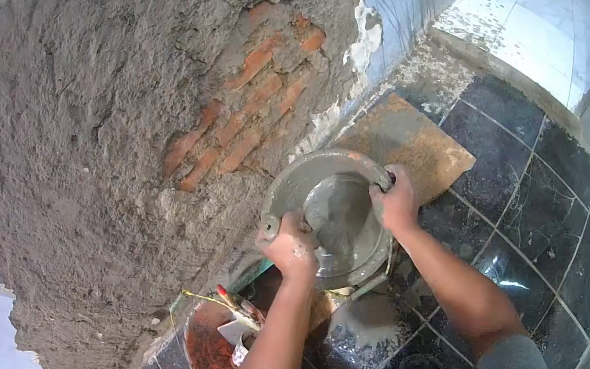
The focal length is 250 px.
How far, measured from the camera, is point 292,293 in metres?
0.340

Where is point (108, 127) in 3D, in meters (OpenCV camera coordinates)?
(-0.306, -0.101, 0.327)

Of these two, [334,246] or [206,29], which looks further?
[334,246]

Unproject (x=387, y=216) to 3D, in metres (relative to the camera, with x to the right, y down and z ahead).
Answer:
(0.161, 0.053, 0.419)

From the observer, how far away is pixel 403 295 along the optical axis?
21.55 inches

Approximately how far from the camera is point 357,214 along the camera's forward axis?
0.515 m

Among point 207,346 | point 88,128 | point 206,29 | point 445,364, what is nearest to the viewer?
point 88,128

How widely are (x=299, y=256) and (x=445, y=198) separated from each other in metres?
0.469

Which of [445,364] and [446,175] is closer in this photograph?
[445,364]

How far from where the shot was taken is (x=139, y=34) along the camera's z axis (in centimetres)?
27.5

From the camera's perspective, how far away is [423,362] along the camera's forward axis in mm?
451

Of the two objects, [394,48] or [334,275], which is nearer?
[334,275]

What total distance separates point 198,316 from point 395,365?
1.733ft

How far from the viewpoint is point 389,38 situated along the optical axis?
0.665m

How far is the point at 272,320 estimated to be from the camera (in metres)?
0.327

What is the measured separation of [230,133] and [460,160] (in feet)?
1.976

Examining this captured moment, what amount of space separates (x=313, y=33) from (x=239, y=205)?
0.481m

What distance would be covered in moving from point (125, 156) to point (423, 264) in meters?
0.544

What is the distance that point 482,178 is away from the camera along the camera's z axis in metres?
0.560

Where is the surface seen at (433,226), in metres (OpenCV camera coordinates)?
(0.359, 0.102, 0.581)

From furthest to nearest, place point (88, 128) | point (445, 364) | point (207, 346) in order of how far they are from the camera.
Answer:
point (207, 346) → point (445, 364) → point (88, 128)

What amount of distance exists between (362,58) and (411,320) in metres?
0.716

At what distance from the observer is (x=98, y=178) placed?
1.143 feet
